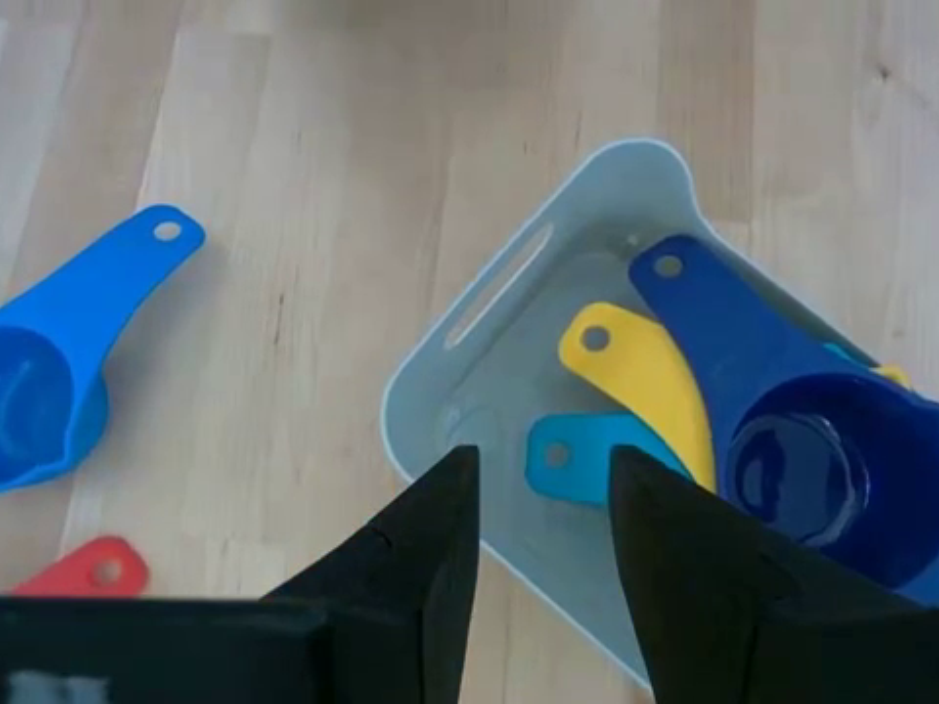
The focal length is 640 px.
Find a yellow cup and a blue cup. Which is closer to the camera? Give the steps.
Yellow cup: at (646, 382), depth ≈ 21.9 cm
Blue cup: at (20, 382), depth ≈ 25.8 cm
Compare the depths: 21.9 < 25.8
Closer: yellow cup
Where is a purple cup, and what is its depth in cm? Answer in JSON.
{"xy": [812, 460], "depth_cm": 23.5}
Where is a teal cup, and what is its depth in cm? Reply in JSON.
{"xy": [576, 460], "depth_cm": 22.2}
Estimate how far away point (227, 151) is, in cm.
29.4
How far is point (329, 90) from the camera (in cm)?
30.2
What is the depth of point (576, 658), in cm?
25.1
